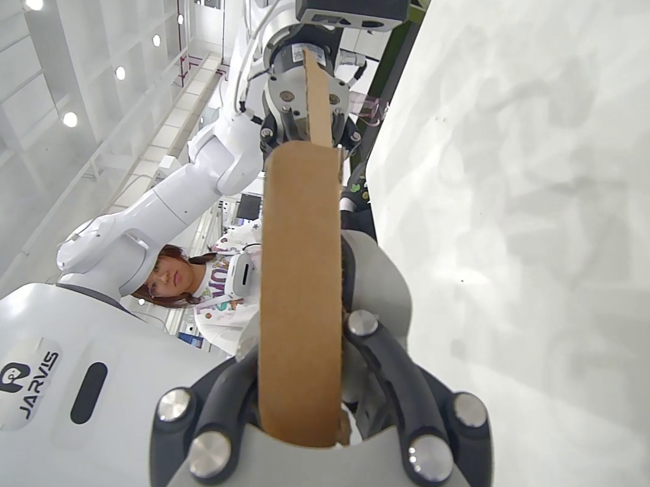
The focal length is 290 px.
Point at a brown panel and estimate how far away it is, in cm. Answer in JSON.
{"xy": [300, 310], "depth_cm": 7.6}
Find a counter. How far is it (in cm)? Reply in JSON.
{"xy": [562, 187], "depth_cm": 21.4}
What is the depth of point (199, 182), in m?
0.499
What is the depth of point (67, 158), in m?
4.199
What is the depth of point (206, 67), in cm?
615.5
